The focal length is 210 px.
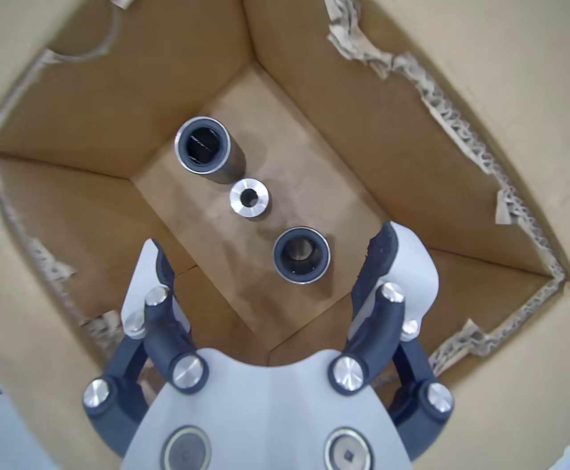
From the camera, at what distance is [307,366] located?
5.9 cm

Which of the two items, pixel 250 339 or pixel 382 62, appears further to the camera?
pixel 250 339

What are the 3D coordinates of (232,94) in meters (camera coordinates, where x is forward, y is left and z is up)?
(0.250, 0.053, 0.158)

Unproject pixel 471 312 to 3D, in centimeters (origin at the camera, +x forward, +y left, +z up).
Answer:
(11.7, -11.7, -5.2)

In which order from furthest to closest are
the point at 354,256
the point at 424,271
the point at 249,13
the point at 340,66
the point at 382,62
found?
the point at 354,256 > the point at 249,13 > the point at 340,66 > the point at 382,62 > the point at 424,271

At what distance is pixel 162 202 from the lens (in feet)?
0.869

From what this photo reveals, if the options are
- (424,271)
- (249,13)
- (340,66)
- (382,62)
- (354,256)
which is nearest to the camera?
(424,271)

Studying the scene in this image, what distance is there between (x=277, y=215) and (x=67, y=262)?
187 mm

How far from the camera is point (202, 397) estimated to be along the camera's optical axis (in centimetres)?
5.3

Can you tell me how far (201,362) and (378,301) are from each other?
0.060 m

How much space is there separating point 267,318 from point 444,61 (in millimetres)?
271

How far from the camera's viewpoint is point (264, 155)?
0.825 feet

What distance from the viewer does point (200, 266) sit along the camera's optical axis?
26.5 centimetres

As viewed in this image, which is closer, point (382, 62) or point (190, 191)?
point (382, 62)

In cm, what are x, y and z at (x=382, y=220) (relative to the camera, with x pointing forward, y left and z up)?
(24.2, -12.3, 0.6)

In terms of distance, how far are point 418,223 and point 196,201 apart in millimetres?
244

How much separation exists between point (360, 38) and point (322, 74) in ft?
0.177

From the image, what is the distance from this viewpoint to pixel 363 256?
0.246 metres

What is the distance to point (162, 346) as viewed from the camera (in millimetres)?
66

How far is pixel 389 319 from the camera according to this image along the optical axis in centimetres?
6.7

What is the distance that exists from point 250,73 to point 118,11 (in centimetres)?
15.1

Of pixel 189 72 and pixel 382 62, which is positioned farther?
pixel 189 72

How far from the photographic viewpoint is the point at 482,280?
0.425 ft
